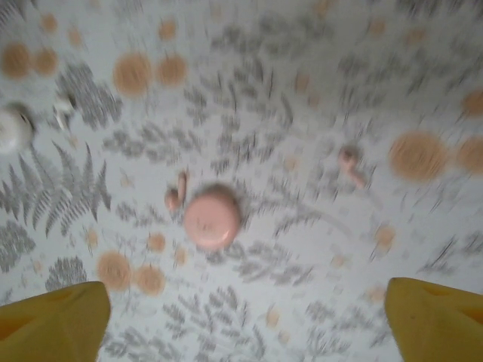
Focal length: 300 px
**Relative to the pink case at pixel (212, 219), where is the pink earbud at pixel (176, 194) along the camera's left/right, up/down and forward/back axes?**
Left: 0.036 metres, up: 0.019 metres and forward: 0.024 metres.

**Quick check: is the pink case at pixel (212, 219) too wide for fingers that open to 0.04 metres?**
Yes.

